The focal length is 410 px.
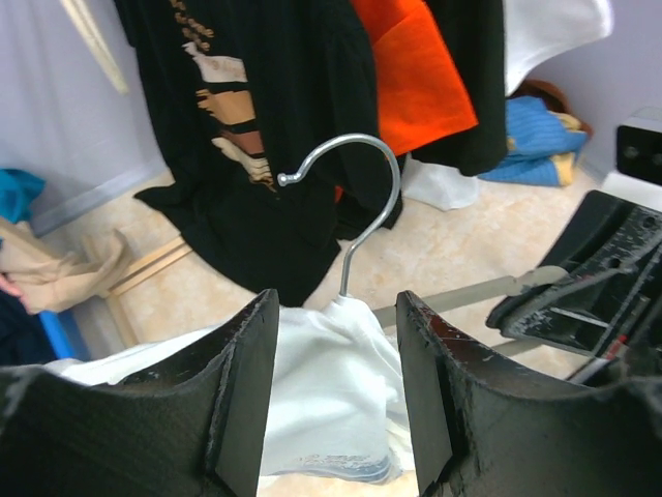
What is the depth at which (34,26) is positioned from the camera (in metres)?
0.55

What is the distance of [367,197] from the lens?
41.8cm

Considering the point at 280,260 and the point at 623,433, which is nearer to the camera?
the point at 623,433

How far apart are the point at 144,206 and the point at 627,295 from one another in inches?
29.90

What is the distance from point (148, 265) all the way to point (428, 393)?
2.203 feet

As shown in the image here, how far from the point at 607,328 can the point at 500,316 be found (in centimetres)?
7.7

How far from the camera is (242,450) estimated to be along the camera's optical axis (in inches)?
3.81

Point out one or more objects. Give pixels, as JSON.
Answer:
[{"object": "hook", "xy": [395, 183]}, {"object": "white fabric", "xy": [321, 383]}]

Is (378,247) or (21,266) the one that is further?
(378,247)

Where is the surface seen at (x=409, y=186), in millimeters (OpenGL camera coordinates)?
(131, 112, -726)

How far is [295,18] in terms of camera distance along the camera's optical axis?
1.065 feet

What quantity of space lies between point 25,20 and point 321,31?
0.49m

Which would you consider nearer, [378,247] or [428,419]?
[428,419]

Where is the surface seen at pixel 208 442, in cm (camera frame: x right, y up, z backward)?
(-2.3, -3.5, -7.2)

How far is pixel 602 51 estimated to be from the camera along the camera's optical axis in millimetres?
655

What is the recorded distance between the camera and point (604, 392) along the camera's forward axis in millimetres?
39

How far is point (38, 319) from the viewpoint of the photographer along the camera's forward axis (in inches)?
21.51

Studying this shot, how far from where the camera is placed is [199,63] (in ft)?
1.70
